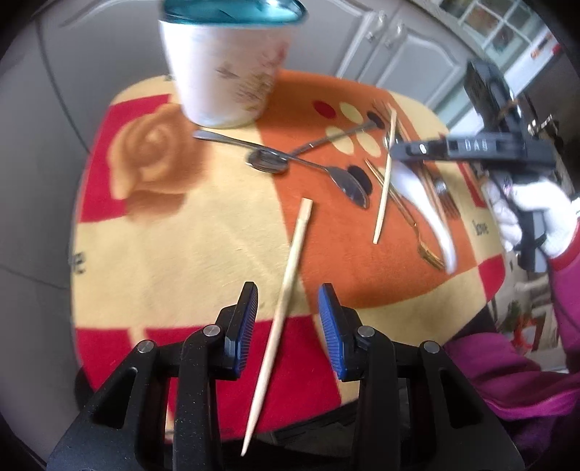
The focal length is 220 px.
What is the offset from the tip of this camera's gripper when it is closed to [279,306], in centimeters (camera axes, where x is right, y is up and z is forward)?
(-0.5, -1.4, 2.0)

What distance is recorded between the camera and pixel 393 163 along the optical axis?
22.9 cm

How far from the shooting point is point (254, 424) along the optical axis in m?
0.12

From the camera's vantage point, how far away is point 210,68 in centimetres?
12.2

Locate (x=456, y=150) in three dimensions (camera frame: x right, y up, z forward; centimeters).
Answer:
(13.5, 6.9, 13.0)

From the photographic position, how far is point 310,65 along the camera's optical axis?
1.589ft

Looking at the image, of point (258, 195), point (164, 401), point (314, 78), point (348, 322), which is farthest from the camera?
point (314, 78)

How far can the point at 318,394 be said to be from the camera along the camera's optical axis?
0.13 m

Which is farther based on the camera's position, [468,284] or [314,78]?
[314,78]

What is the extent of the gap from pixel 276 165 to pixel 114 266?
156 millimetres

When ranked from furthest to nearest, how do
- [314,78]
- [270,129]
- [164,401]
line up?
[314,78] → [270,129] → [164,401]

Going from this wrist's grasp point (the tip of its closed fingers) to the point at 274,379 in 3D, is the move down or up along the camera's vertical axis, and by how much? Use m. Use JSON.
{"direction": "down", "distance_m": 0.063}

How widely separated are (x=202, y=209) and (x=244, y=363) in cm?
12.1

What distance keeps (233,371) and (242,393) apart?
0.08 m

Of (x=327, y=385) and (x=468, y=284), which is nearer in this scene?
(x=327, y=385)

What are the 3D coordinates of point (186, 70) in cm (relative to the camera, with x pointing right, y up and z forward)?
(-7.7, 12.8, 12.3)

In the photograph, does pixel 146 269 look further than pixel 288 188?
No

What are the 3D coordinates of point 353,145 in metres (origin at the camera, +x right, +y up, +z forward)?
(0.074, 0.103, 0.228)

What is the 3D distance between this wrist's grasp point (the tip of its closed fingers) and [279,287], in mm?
26

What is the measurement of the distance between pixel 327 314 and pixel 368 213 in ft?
0.43

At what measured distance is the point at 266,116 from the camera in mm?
212

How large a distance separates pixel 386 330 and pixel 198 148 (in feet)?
0.75

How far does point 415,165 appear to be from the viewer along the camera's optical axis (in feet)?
0.79

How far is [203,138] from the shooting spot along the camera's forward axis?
0.603 ft

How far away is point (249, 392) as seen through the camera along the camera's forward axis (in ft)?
0.41

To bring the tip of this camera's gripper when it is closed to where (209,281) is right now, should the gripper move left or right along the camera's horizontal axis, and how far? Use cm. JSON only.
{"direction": "left", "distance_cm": 5.3}
